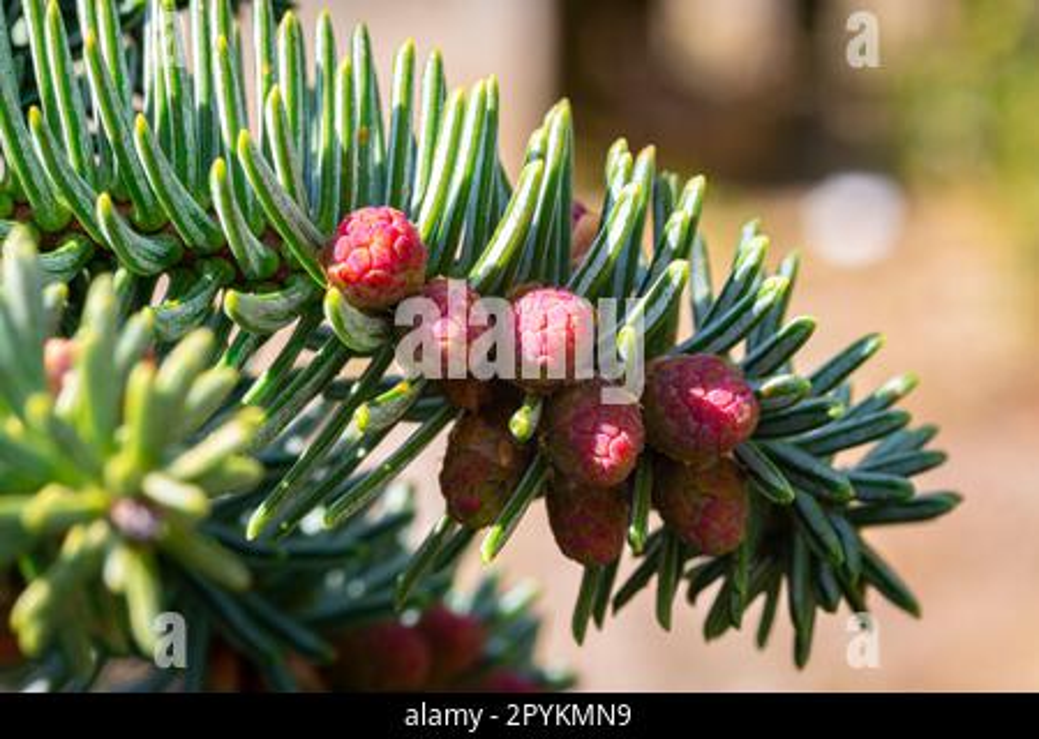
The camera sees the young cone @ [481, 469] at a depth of 6 inches.
